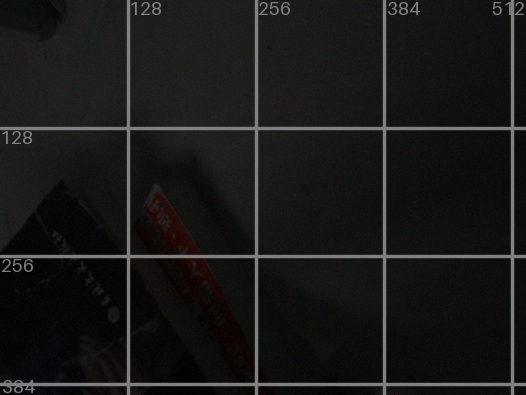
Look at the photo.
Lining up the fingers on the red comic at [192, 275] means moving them 1.5 cm to the left and 2.8 cm up.
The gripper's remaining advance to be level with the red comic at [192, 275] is 1.9 cm.
